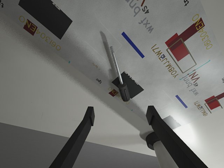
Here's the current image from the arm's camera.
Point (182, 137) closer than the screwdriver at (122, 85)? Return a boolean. False
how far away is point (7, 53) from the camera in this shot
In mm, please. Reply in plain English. The z-distance from the camera to point (7, 53) is 187 mm.
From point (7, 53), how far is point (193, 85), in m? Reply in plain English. Measured in 3D, the distance from point (7, 53) to point (193, 85) is 0.383 m.
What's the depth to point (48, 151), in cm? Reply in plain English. Measured from the camera, point (48, 151) is 181.4 cm away.
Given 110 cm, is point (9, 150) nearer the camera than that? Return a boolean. False
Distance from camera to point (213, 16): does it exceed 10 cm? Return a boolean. True
